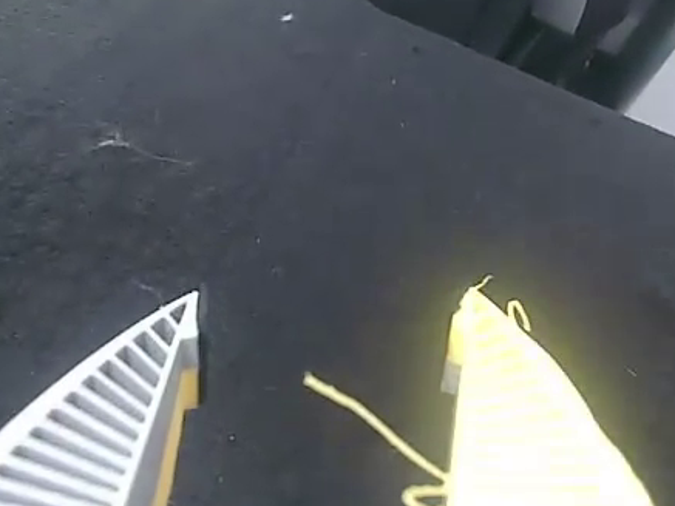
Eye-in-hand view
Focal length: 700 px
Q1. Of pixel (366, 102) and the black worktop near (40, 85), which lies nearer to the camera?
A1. black worktop near (40, 85)

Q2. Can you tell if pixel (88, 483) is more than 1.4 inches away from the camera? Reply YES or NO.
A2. YES

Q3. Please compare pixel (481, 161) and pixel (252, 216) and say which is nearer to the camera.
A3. pixel (252, 216)

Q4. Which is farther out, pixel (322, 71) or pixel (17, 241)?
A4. pixel (322, 71)

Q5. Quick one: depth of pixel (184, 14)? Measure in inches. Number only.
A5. 14.0

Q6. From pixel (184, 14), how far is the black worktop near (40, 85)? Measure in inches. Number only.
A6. 3.8

